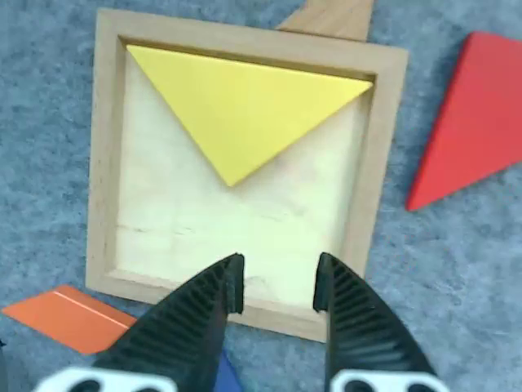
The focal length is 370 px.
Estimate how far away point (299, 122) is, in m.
0.141
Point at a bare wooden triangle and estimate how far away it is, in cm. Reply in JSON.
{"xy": [333, 16], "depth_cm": 13.4}
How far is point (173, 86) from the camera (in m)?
0.146
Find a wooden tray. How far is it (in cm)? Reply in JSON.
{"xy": [377, 163], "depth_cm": 14.0}
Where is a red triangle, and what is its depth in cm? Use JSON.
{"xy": [477, 114], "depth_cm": 13.2}
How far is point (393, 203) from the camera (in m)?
0.151
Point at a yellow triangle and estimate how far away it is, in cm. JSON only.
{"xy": [245, 107], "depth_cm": 14.3}
